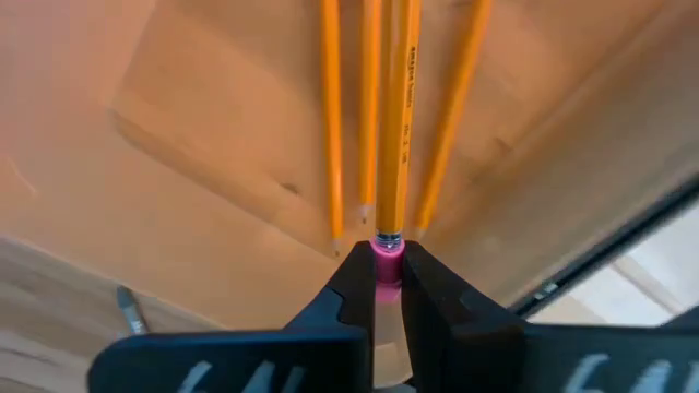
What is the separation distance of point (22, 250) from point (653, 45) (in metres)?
0.341

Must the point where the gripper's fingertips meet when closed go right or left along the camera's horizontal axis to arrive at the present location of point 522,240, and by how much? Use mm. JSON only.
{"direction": "right", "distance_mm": 64}

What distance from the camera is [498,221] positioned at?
183 mm

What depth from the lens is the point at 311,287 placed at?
0.228 meters

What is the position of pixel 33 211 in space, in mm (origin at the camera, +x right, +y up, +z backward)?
(-176, -8, -191)

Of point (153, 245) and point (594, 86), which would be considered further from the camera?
point (153, 245)

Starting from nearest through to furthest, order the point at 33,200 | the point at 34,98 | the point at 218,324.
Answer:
1. the point at 34,98
2. the point at 33,200
3. the point at 218,324

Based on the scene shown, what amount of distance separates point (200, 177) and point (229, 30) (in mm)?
75

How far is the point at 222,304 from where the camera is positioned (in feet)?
0.761

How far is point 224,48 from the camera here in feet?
0.501

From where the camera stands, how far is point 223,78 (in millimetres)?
159

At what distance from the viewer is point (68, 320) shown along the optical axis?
235 mm

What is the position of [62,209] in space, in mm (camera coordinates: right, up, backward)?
(-160, -6, -191)

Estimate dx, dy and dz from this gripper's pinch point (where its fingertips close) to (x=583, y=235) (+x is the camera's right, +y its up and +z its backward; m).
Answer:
(0.075, 0.004, -0.023)

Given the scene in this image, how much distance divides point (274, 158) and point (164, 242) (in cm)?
8.8

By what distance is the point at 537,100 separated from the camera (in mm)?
169

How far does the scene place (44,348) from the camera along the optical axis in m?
0.249

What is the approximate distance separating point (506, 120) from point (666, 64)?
2.49 inches

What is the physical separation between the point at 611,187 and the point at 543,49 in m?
0.067

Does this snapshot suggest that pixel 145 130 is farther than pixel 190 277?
No

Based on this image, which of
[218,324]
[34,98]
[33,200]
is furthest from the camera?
[218,324]

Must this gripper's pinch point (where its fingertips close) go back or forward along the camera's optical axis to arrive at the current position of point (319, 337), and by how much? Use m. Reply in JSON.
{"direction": "back", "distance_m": 0.074}

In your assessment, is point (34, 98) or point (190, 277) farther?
point (190, 277)

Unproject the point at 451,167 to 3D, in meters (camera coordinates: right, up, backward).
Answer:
(0.050, 0.016, -0.185)

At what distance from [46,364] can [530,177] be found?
35.0 cm

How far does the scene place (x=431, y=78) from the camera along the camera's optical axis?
161mm

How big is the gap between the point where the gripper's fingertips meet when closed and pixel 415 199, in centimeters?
8.9
